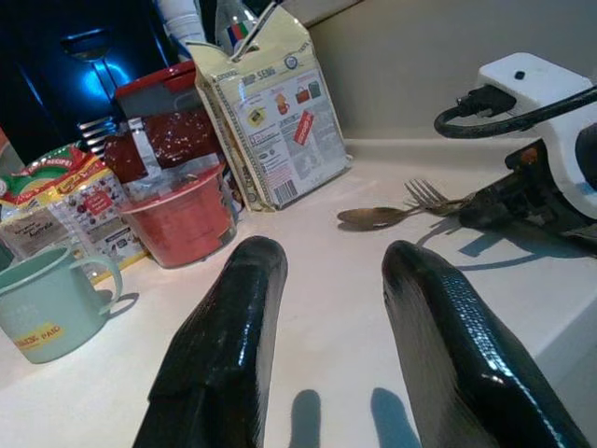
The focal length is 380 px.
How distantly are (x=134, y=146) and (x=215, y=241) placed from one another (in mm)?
163

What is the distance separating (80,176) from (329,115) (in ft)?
1.029

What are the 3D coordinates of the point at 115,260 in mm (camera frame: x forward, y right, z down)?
(468, -231, 47)

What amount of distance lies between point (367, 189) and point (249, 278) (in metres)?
0.378

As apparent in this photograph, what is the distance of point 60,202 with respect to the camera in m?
0.429

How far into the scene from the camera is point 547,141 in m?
0.204

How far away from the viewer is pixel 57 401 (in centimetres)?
26.9

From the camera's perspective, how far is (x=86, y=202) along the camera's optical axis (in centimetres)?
44.2

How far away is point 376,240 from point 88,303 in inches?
10.37

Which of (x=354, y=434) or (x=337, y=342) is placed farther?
(x=337, y=342)

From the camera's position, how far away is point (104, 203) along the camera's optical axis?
0.453 m

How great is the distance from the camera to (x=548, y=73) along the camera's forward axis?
20.7 centimetres

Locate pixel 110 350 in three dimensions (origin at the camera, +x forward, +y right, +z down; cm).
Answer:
(31.0, -15.7, 10.5)

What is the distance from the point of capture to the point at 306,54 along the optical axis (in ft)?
1.499

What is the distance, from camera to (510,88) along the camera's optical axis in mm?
205

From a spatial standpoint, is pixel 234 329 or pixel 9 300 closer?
pixel 234 329

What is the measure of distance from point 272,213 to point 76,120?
1.130ft

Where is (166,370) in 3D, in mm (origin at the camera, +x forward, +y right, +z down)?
(61, -22, 24)

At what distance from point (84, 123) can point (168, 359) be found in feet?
2.005

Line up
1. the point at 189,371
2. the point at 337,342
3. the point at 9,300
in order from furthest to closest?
the point at 9,300, the point at 337,342, the point at 189,371

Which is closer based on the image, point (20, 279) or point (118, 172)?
point (20, 279)

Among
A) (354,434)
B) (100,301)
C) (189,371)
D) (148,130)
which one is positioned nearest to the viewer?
(189,371)

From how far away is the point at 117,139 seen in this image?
485mm
